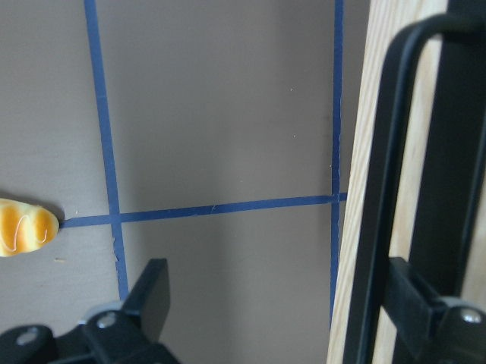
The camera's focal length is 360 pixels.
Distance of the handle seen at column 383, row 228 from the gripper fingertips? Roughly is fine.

That's about 2 inches.

